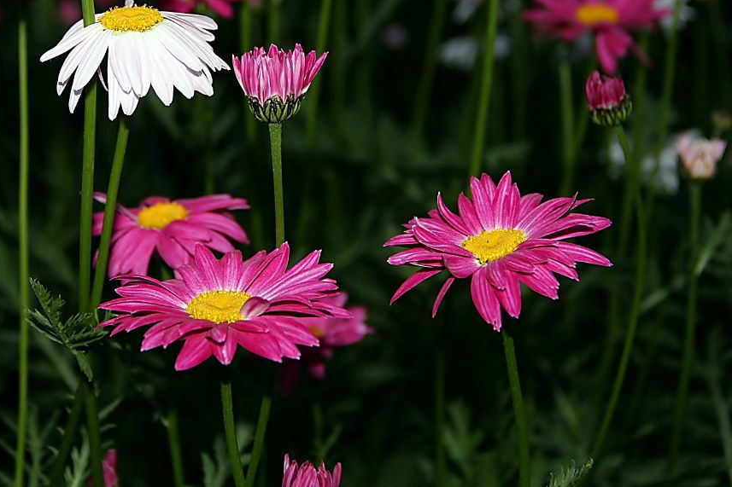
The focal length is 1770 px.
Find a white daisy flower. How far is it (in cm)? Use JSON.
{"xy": [137, 56], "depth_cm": 48.2}
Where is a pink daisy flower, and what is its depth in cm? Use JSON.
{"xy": [229, 306], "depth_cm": 47.8}
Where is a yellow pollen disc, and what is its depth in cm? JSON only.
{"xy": [219, 306], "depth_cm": 47.8}
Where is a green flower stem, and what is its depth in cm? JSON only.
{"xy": [490, 11], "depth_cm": 57.8}
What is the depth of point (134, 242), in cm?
54.6
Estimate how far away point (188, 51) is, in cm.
48.8
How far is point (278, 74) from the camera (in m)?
0.473
